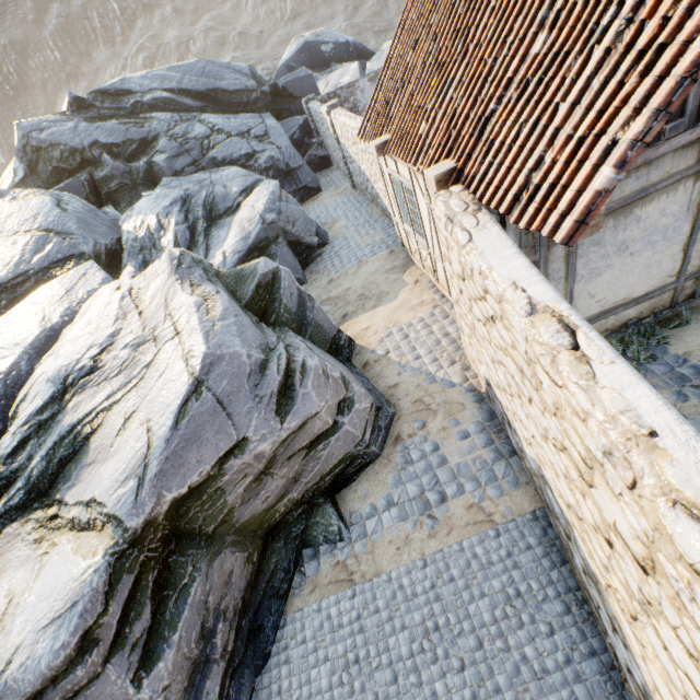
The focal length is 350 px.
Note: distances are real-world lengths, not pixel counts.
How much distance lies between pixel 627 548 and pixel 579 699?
92.6 inches

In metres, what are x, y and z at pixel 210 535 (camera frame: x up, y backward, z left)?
(-2.21, -4.17, 1.66)

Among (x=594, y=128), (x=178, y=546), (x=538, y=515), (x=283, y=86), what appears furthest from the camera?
(x=283, y=86)

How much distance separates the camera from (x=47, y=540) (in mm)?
4250

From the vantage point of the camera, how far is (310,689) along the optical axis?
158 inches

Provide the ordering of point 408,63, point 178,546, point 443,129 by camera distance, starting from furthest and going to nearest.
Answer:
point 408,63 > point 443,129 > point 178,546

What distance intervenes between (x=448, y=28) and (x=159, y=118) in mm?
15784

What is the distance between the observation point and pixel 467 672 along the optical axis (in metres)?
3.64

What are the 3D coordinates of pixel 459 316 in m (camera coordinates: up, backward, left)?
(0.55, -5.75, -1.81)

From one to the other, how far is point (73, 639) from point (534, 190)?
6.01 m

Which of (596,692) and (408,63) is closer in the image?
(596,692)

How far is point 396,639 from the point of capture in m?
4.04

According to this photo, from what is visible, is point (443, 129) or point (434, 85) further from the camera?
point (434, 85)

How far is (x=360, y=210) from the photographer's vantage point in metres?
13.5

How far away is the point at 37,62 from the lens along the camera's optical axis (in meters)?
59.2

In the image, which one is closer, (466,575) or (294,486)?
(466,575)

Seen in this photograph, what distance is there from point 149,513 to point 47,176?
19322 millimetres

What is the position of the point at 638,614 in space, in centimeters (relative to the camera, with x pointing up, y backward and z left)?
(-174, -230, -190)

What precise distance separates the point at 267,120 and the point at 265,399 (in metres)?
17.5

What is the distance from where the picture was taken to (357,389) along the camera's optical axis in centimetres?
534

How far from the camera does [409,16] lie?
749cm

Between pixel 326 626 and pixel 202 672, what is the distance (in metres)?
1.43

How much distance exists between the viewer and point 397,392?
6.58 metres
